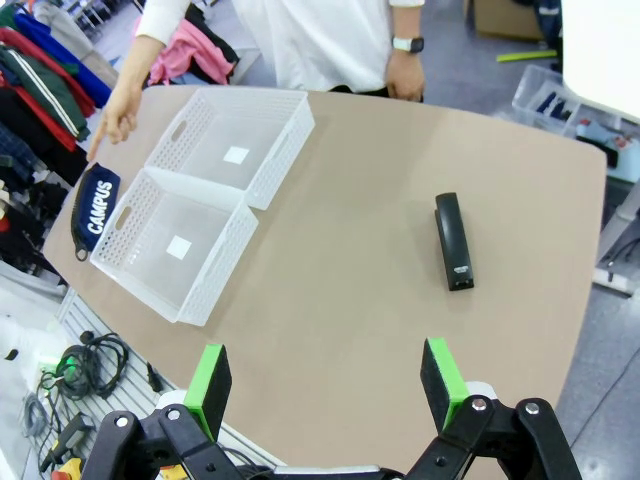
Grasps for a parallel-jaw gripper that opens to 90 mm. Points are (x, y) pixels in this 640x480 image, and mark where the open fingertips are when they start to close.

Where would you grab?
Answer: [[434, 248], [472, 240]]

